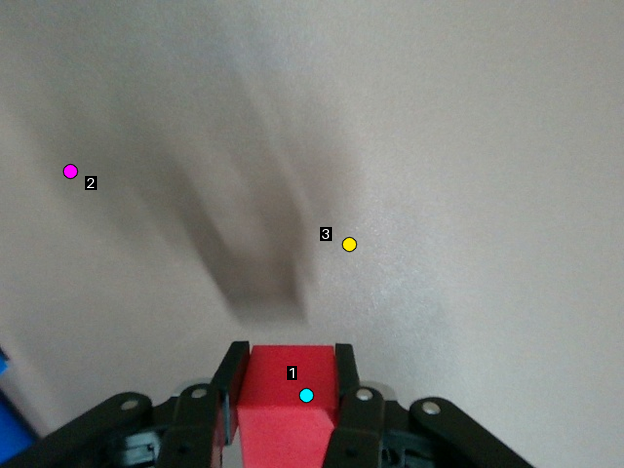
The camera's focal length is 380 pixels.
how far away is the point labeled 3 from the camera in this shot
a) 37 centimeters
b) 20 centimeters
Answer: b)
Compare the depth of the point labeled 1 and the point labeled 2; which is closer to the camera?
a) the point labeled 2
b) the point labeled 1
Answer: b)
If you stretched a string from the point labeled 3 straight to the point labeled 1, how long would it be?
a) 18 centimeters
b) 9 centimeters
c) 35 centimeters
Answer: b)
